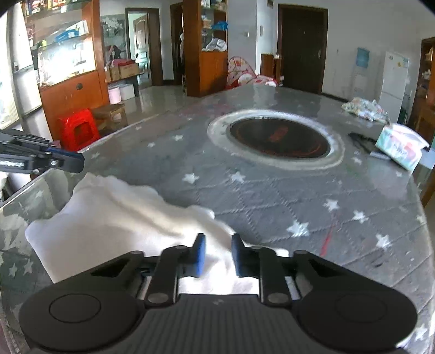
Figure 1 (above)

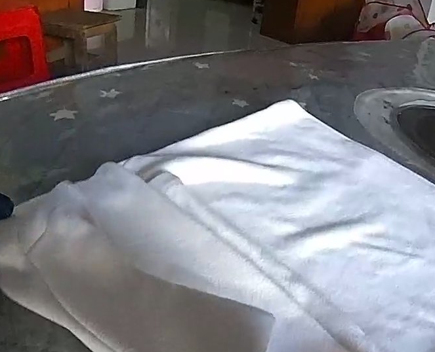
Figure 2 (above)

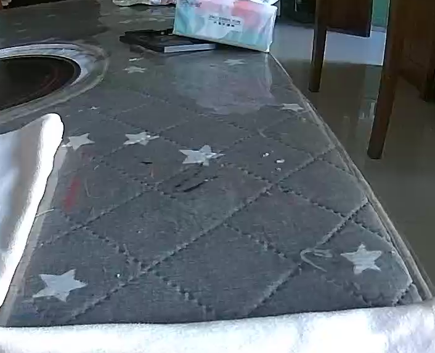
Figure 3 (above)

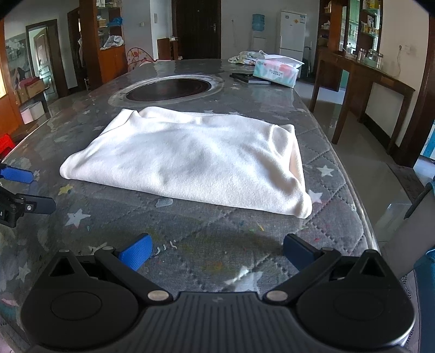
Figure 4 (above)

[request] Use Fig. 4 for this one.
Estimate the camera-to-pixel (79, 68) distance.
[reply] about 2.911m
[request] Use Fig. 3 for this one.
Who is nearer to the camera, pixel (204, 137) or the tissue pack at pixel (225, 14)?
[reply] pixel (204, 137)
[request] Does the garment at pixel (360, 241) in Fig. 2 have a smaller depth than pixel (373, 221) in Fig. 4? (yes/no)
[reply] yes
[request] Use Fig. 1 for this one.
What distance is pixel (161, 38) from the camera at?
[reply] about 3.884m
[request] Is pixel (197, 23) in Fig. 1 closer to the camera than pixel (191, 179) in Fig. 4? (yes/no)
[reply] no
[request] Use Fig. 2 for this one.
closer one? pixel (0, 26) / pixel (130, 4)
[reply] pixel (0, 26)
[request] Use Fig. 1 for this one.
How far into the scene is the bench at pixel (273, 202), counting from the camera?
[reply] about 0.259m
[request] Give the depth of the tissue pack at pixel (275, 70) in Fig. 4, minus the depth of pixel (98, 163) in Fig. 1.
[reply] 0.124m
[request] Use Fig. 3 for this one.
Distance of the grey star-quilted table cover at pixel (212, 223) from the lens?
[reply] about 0.257m
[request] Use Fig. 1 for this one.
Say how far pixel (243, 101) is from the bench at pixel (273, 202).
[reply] about 0.501m
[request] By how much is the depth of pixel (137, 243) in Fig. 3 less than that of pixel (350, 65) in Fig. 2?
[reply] 0.437m
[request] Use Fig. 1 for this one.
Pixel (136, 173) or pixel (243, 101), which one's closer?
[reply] pixel (136, 173)
